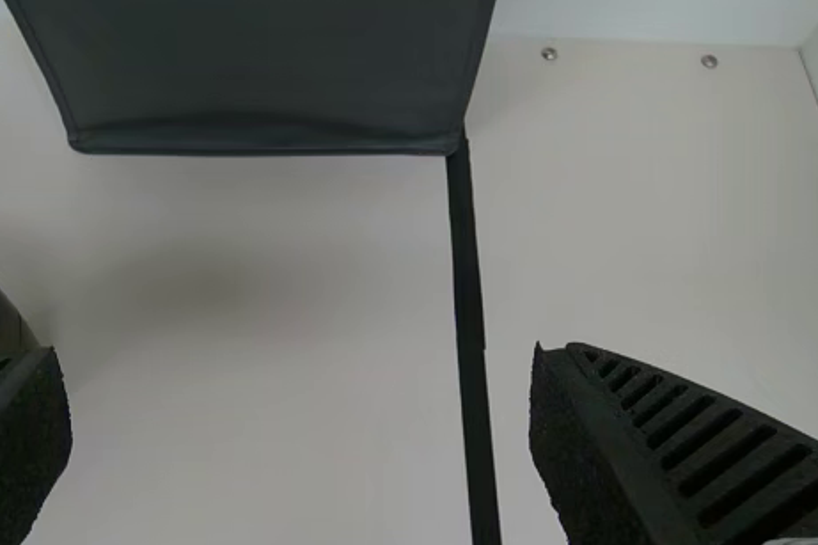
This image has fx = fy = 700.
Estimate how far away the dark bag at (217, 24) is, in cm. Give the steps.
True span ≈ 28.9 cm
Edges: (20, 24), (487, 24)
Span in pixels = 487 − 20 = 467 px
Distance = focal length × true span ÷ span in pixels = 700 × 28.9 ÷ 467 = 43.3 cm
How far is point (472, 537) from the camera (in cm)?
41.9
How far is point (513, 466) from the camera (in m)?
0.438
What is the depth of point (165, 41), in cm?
42.9
